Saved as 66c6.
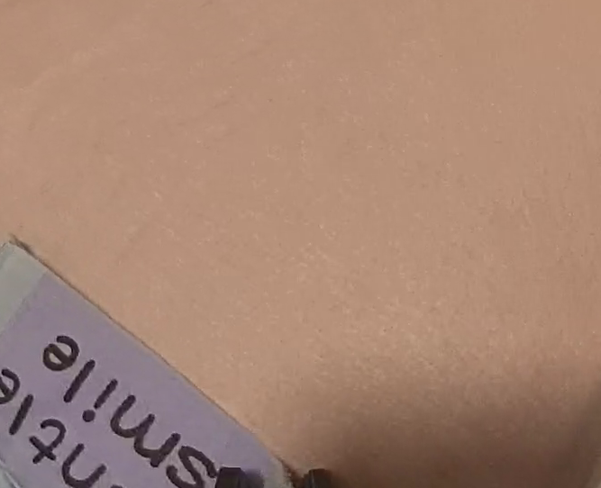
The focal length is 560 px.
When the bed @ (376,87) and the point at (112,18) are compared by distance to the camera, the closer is the bed @ (376,87).
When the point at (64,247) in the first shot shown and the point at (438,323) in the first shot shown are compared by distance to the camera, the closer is the point at (438,323) in the first shot shown.
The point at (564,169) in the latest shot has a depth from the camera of 141 mm.
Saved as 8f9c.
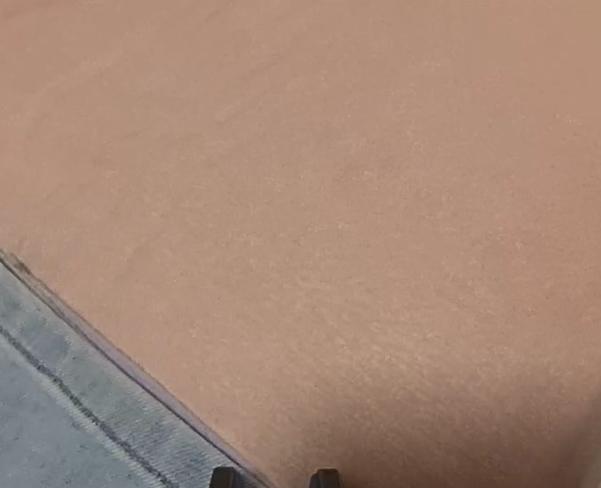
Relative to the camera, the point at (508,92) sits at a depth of 172 mm.
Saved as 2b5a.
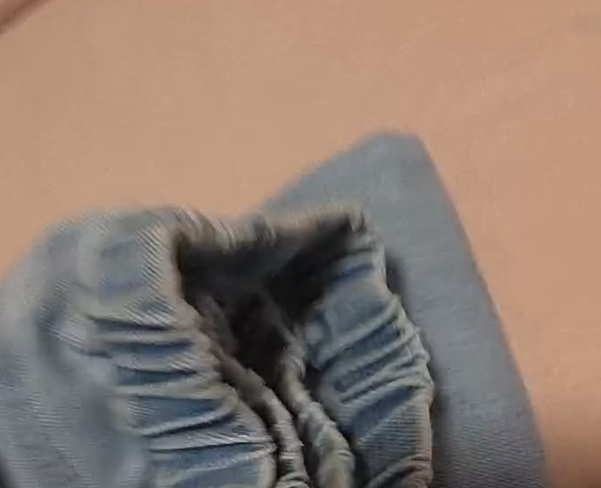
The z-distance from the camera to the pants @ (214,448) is 99 mm.
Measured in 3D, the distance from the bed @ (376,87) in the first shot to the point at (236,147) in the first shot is 48 mm.
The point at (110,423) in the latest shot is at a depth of 102 mm.
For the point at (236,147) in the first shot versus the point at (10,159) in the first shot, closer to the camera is the point at (236,147) in the first shot.
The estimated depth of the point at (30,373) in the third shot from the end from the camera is 140 mm.
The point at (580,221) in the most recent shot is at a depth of 150 mm.
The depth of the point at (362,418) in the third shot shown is 123 mm.
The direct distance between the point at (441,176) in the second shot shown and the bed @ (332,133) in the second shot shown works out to 38 mm.
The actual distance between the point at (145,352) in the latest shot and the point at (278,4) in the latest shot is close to 248 mm.
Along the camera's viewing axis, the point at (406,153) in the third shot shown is 184 mm out.
